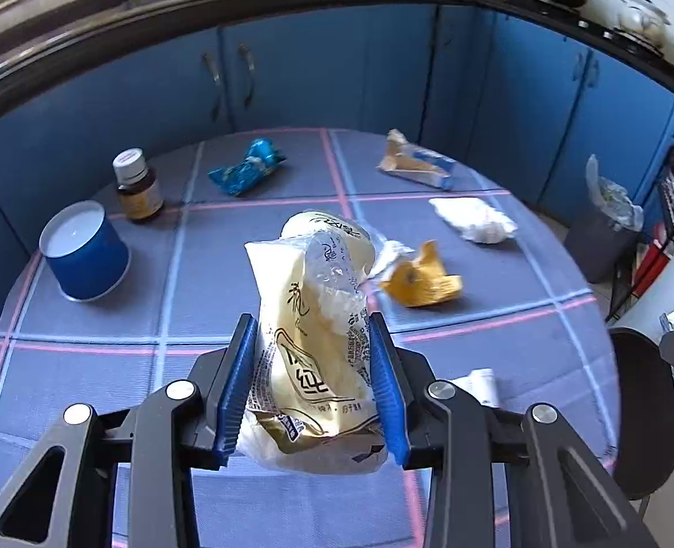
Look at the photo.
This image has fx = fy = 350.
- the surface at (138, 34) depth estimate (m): 0.305
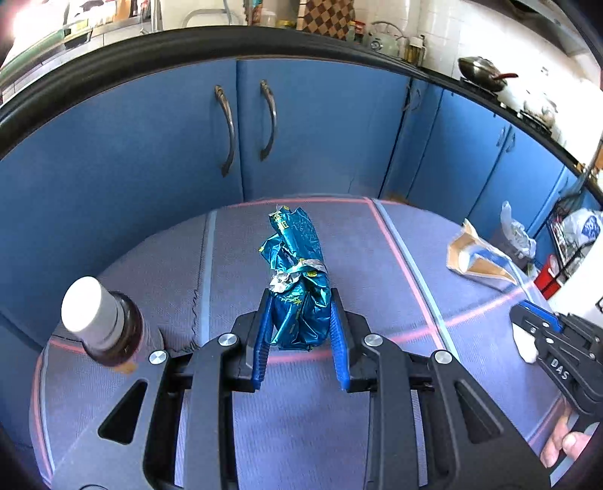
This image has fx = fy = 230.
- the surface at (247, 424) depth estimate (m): 0.101
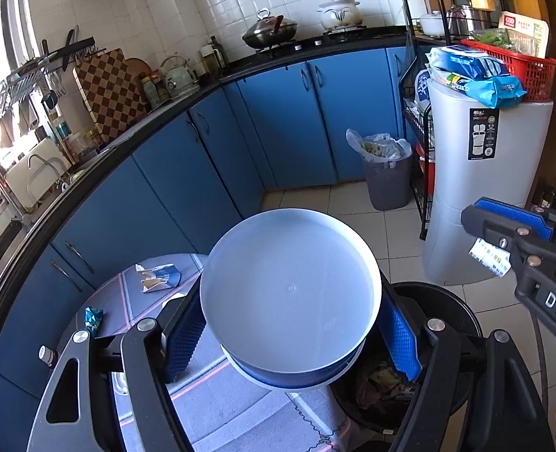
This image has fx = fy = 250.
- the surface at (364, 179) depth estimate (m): 1.362
